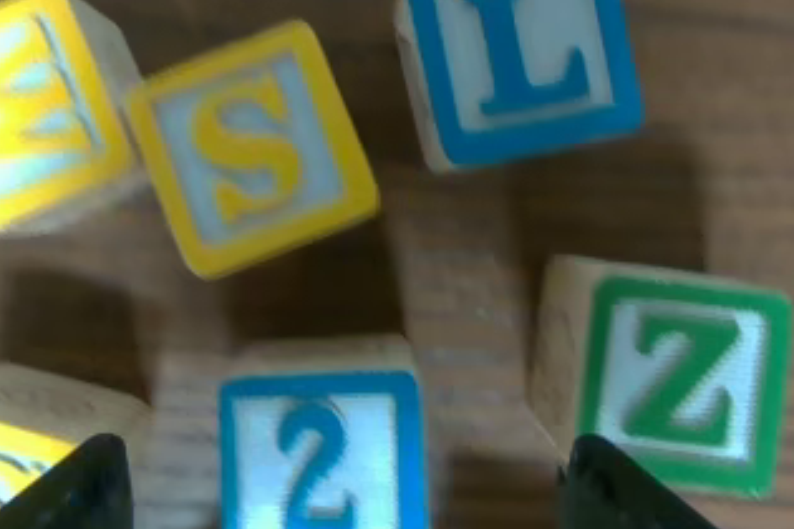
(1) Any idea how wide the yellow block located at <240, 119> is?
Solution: approx. 3.0cm
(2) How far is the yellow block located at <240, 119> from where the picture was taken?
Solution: approx. 12.0cm
